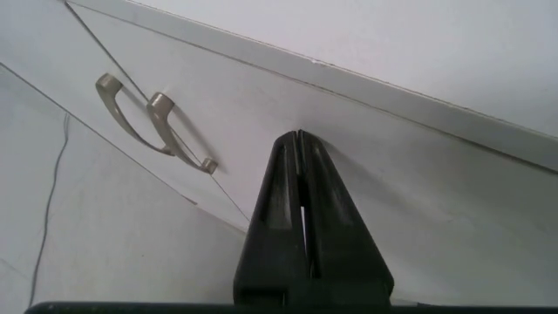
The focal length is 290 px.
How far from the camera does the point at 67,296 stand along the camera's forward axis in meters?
0.995

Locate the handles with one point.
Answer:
(166,126)

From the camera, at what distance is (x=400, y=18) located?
122 millimetres

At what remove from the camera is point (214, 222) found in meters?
1.076

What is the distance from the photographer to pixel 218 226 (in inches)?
42.14
